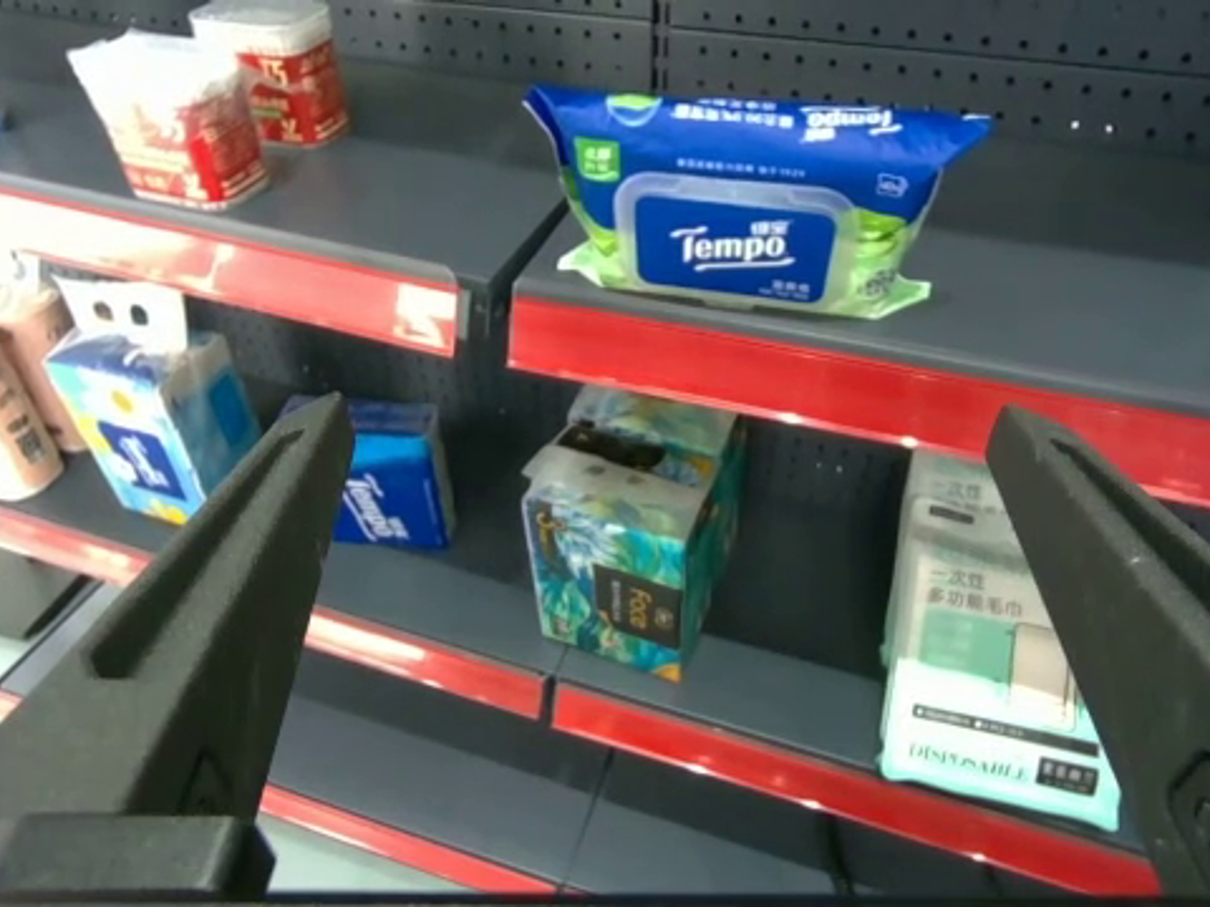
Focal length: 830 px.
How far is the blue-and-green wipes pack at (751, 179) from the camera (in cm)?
37.8
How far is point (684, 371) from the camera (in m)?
0.42
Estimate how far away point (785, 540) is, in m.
0.79
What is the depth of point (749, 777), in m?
0.65
